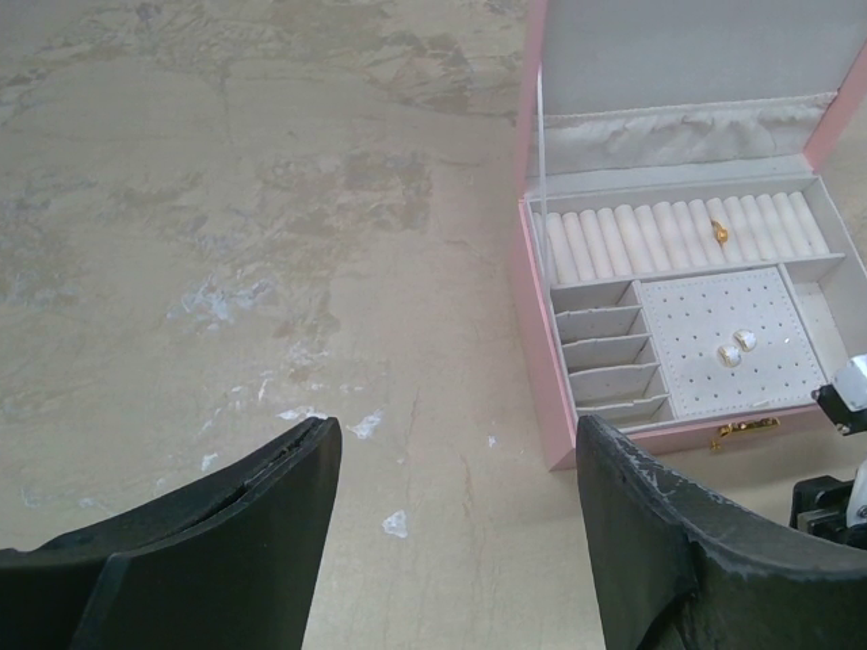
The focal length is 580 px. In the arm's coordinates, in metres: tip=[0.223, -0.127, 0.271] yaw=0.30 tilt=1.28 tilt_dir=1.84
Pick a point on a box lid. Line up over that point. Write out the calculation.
Box lid: at (703, 53)
Going straight down, the gripper lands at: (442, 540)
Offset right in the picture ≈ 0.148 m
Offset up in the picture ≈ 0.262 m
Picture right, in the arm's axes = (cos(yaw), sin(yaw)) = (cos(0.30), sin(0.30)) = (0.955, 0.296)
Picture up, in the arm's axes = (-sin(yaw), cos(yaw)) = (-0.296, 0.955)
Move = offset right × picture right + offset up × picture up = 0.148 × (0.955, 0.296) + 0.262 × (-0.296, 0.955) = (0.064, 0.294) m
New position = tip + move = (0.223, -0.127) + (0.064, 0.294) = (0.287, 0.167) m
Distance to move = √(0.064² + 0.294²) = 0.301 m
Lined up to begin with (within 0.02 m)? 0.301 ≥ 0.02, so no
